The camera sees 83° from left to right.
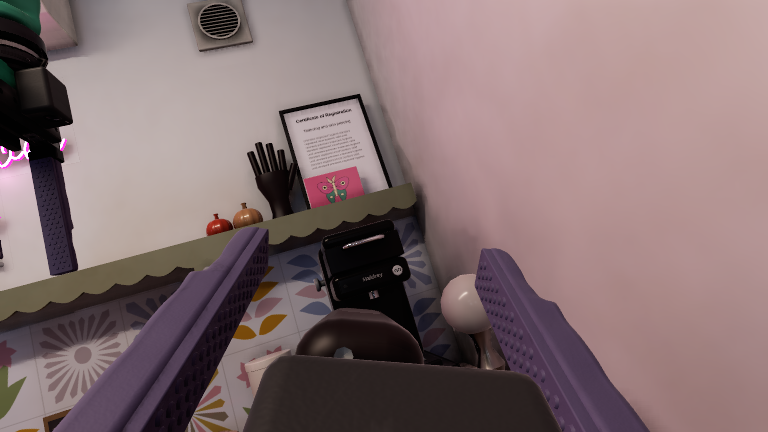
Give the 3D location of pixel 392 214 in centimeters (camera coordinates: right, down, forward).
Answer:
(2.2, -0.4, 112.1)

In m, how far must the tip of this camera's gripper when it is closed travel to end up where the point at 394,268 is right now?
0.60

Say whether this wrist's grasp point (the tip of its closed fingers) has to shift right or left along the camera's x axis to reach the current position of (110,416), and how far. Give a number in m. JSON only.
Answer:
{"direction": "left", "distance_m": 0.044}

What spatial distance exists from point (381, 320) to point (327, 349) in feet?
0.11

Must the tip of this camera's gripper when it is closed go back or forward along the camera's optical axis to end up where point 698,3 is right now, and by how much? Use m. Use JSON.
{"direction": "forward", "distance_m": 0.140}

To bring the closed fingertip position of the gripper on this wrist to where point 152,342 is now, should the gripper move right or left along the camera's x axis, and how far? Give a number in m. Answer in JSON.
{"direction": "left", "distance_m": 0.047}

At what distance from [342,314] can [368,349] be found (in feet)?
0.17

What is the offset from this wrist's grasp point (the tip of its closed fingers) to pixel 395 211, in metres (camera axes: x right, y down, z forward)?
(0.034, -0.028, 0.956)

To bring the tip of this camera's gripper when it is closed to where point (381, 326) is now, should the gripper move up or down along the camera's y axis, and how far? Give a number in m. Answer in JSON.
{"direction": "down", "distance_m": 0.033}

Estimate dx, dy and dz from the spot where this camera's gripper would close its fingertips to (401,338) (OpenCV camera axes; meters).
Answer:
(0.011, 0.037, 0.022)

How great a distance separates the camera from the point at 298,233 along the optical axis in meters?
0.96

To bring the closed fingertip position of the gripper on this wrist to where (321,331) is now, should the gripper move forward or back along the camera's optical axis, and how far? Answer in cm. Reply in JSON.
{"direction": "forward", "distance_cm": 2.1}

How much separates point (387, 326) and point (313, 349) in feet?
0.11

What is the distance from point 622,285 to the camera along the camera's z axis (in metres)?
0.46

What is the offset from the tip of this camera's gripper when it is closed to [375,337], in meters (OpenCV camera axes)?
(0.000, 0.036, 0.019)

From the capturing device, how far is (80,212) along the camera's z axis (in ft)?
3.29

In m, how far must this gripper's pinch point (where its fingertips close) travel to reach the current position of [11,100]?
0.32

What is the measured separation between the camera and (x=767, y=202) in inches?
11.79

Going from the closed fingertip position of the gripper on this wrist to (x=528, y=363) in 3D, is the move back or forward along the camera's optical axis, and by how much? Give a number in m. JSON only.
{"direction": "back", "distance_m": 0.054}

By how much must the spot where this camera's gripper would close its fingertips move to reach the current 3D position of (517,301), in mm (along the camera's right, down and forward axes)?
(44, 10, -38)
